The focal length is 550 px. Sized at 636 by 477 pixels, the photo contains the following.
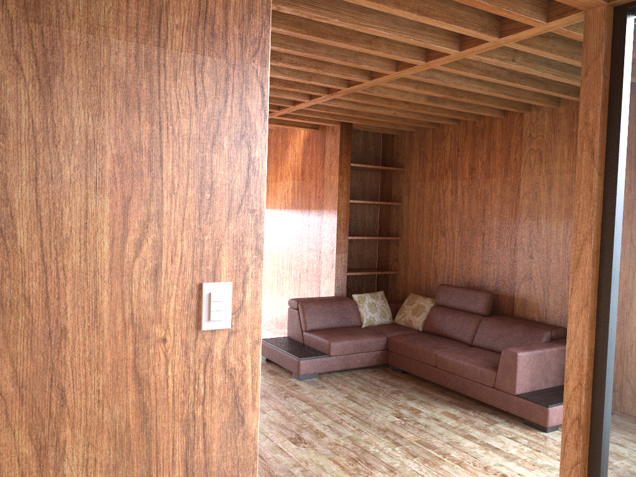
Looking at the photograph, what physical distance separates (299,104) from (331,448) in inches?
109

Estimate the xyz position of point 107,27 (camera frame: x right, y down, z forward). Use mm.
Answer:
(-515, -501, 1289)

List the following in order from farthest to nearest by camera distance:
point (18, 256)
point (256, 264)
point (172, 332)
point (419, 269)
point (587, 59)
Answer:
point (419, 269)
point (587, 59)
point (256, 264)
point (172, 332)
point (18, 256)

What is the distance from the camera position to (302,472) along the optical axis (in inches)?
115

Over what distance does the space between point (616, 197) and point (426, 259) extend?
3.41 metres

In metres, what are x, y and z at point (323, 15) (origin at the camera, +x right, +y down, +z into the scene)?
(-0.01, -1.07, 2.59)

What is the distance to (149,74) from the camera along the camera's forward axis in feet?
4.41

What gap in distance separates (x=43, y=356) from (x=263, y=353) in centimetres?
392

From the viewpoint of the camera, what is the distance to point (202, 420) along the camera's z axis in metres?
1.47

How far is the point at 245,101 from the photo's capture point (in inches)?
58.2

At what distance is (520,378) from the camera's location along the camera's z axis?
378 centimetres

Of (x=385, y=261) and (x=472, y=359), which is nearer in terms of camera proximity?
(x=472, y=359)

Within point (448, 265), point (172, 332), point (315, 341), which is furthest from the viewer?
point (448, 265)

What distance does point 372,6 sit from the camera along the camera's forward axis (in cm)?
244

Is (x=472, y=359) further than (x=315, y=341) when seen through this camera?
No

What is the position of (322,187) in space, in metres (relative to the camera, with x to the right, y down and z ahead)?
(-0.05, -0.58, 5.89)

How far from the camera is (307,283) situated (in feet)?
20.2

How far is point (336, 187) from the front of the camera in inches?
223

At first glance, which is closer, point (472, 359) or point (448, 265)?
point (472, 359)

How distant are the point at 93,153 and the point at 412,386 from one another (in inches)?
146

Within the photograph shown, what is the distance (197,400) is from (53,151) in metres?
0.71

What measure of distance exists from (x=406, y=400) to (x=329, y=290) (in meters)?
1.85

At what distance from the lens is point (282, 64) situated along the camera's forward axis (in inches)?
135
